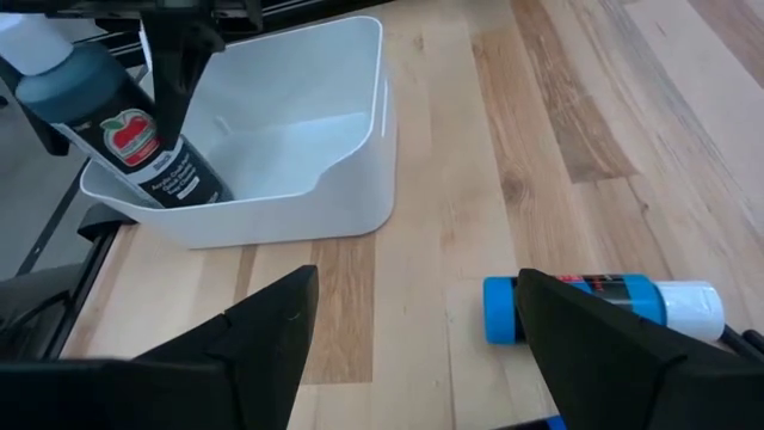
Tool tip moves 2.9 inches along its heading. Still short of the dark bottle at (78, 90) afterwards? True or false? True.
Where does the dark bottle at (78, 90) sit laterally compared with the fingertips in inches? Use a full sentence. I need to move sideways to line up with the dark bottle at (78, 90), and the move is 6.2 inches left.
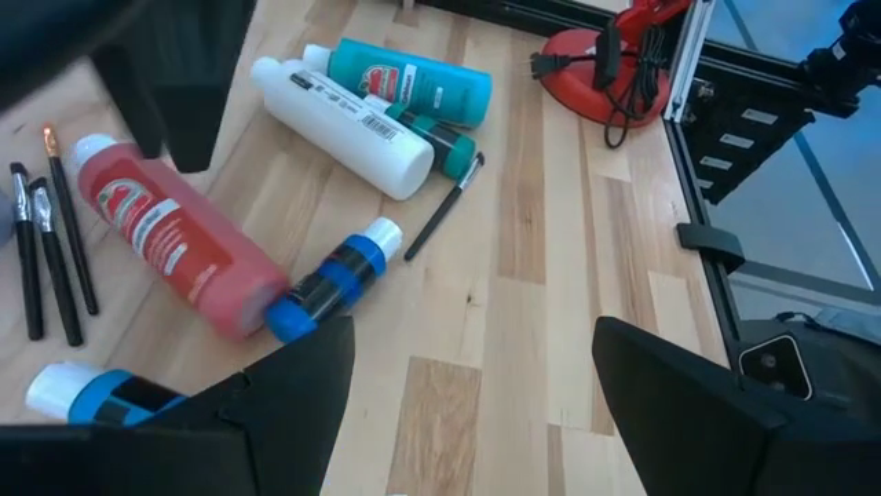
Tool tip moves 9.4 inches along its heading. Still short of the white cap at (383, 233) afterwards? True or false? False.
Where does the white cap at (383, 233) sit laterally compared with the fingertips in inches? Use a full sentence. I need to move sideways to line up with the white cap at (383, 233), and the move is 2.0 inches left.
